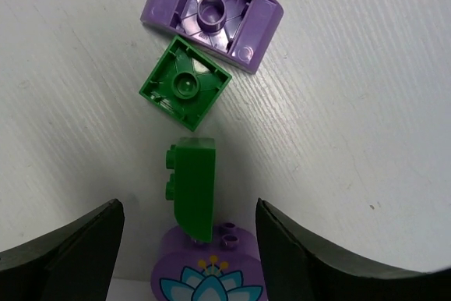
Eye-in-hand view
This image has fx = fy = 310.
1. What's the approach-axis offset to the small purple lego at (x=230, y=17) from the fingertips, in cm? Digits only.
6.5
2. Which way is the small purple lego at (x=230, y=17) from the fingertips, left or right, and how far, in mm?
19 to the right
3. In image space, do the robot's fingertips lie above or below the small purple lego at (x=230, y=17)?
below
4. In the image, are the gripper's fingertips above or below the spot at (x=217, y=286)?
above
